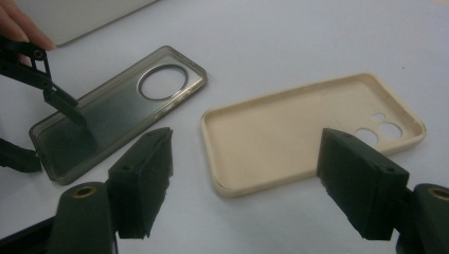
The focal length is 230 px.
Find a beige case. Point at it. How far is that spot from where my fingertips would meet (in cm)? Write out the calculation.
Where the fingertips would meet: at (242, 140), depth ≈ 11.2 cm
Beige case: at (263, 130), depth ≈ 20.2 cm
Ahead = object depth − fingertip depth = 20.2 − 11.2 = 9.0 cm
Right of the fingertips ≈ 2.5 cm
Down from the fingertips ≈ -0.3 cm
Total distance = √(ahead² + right² + down²) = √(9.0² + 2.5² + (-0.3)²) = 9.3 cm
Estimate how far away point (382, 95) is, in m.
0.21
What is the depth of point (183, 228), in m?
0.16
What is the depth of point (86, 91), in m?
0.26
